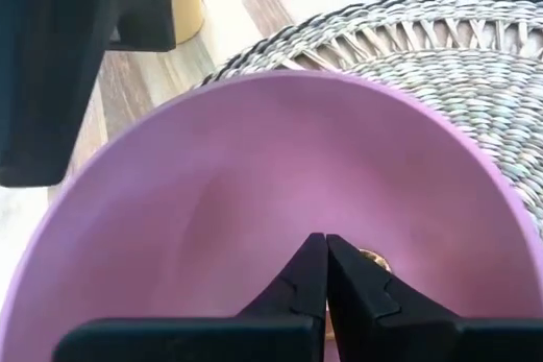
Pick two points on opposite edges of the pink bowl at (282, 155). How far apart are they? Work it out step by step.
True span ≈ 14.7 cm
Opposite edges: (34, 237), (507, 183)
Span in pixels = √((507 − 34)² + (237 − 183)²) = 476 px
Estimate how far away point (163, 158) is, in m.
0.134
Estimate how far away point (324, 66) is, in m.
0.232
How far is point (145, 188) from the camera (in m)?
0.134
